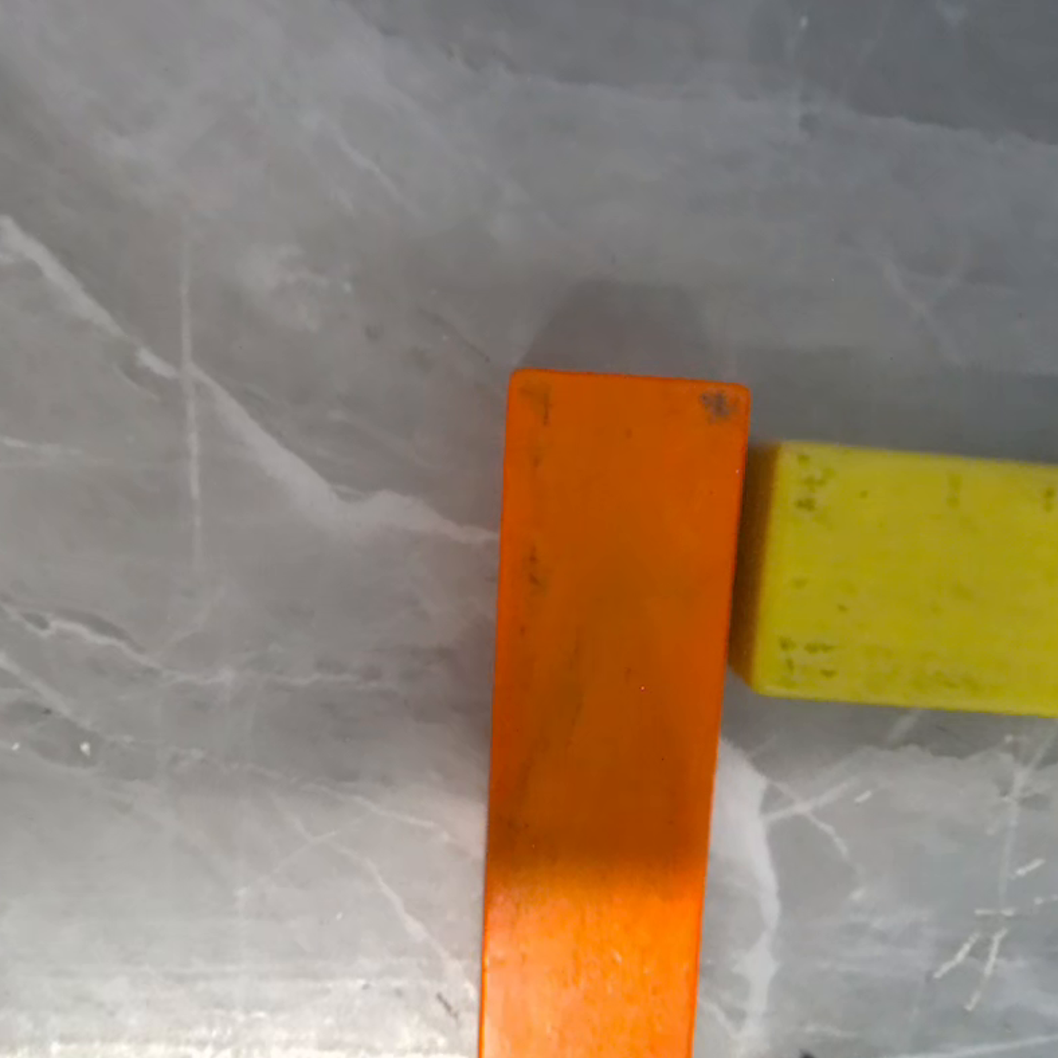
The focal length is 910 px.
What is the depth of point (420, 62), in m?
0.112
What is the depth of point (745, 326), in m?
0.120
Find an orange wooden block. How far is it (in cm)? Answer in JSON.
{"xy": [624, 453], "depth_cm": 10.7}
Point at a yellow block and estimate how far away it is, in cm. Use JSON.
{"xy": [939, 582], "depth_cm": 11.2}
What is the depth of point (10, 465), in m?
0.118
